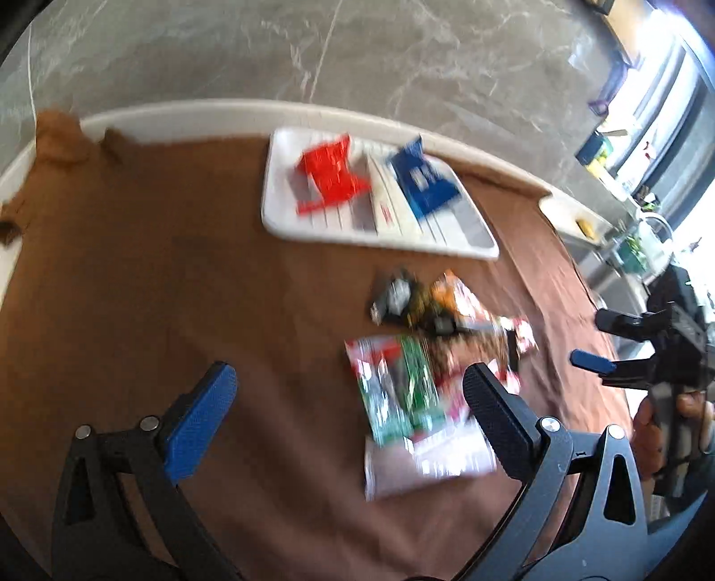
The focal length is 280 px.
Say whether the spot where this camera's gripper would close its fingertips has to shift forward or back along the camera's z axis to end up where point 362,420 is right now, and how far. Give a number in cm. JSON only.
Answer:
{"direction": "forward", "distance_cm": 5.7}

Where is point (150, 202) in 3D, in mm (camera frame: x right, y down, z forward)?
(-210, -87, 221)

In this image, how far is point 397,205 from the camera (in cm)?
28.4

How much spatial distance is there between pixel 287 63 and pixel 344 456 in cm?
44.4

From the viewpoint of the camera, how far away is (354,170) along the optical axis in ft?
1.12

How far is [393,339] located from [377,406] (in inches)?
2.38

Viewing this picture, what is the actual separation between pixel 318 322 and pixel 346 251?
8.4cm

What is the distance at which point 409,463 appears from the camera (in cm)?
17.0

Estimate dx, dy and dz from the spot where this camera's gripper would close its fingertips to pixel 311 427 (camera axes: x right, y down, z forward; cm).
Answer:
(-2.8, 6.3, 4.3)

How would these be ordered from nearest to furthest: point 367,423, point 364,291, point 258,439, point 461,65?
1. point 258,439
2. point 367,423
3. point 364,291
4. point 461,65

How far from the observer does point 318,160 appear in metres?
0.28

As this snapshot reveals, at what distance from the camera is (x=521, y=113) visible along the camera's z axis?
372mm

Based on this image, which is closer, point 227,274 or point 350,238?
point 227,274

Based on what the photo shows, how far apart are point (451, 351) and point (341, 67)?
0.39 m

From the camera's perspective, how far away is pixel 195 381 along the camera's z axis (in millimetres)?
162

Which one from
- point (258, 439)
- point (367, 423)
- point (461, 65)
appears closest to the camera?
point (258, 439)

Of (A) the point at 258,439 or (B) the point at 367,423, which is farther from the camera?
(B) the point at 367,423

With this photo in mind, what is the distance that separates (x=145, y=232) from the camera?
0.670 ft

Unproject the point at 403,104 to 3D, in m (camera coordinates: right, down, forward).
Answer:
(0.081, -0.288, 0.363)

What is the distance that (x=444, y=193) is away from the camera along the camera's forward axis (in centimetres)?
27.7

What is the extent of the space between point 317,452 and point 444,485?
0.11 m

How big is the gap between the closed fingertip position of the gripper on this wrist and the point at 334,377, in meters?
0.08

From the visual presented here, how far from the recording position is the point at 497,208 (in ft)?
1.44

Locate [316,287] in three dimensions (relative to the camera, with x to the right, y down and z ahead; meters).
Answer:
(-0.030, 0.000, 0.235)

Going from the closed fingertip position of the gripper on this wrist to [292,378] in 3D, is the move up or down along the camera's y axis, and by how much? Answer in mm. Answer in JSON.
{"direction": "down", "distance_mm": 32}

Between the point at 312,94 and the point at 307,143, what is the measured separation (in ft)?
0.26

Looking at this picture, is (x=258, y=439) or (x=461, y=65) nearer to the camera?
(x=258, y=439)
